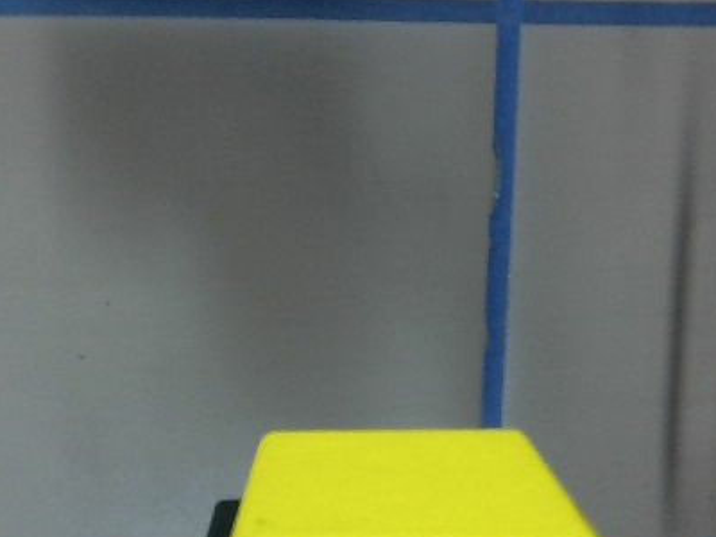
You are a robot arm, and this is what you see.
How far is pixel (688, 181) from where the picture was taken?
366 millimetres
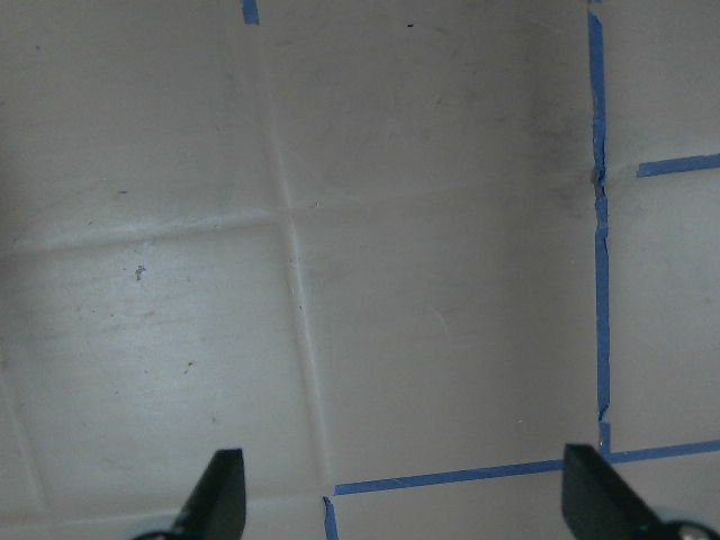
How far is pixel (440, 407) from where the picture was taken?
438 millimetres
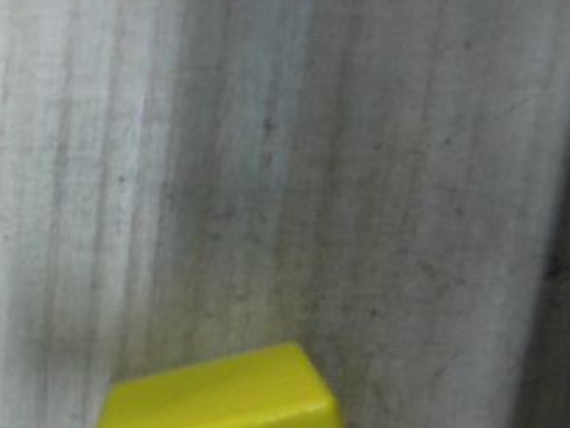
How far is pixel (436, 294) from where the picture was taken?
201 millimetres
